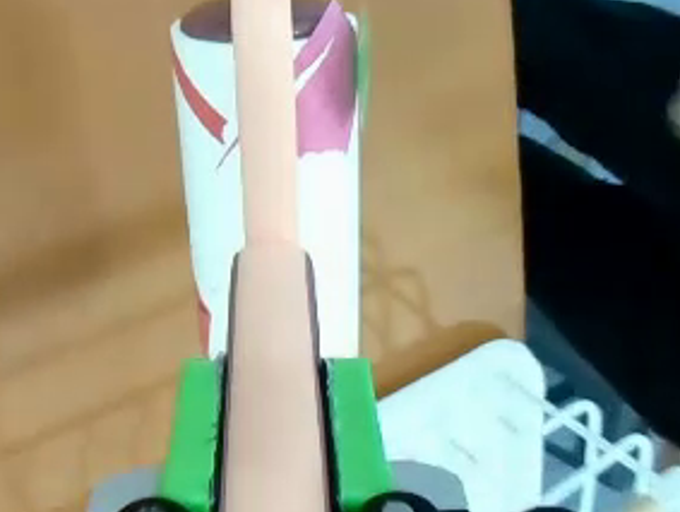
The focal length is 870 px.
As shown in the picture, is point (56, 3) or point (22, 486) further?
point (22, 486)

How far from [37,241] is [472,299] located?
0.688 feet

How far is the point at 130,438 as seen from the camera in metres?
0.34

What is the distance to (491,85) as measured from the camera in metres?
0.36

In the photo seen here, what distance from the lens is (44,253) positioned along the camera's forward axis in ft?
0.95

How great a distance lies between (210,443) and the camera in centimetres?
13.0

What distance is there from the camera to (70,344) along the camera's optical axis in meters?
0.31

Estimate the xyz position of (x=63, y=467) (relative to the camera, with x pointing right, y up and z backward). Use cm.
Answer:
(-10.8, -8.6, -32.8)

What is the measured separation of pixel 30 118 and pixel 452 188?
185mm

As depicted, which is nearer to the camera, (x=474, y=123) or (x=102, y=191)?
(x=102, y=191)

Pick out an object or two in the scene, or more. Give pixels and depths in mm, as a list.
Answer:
- lint roller (267, 150): 155 mm

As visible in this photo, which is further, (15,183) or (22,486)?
(22,486)

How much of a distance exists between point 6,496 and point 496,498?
267 millimetres

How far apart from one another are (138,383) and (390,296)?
11.7cm

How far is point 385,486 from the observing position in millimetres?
122

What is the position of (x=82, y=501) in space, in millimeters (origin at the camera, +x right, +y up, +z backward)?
(-104, -102, -339)

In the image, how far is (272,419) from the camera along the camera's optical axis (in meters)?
0.13

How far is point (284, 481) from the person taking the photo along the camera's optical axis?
12.1cm
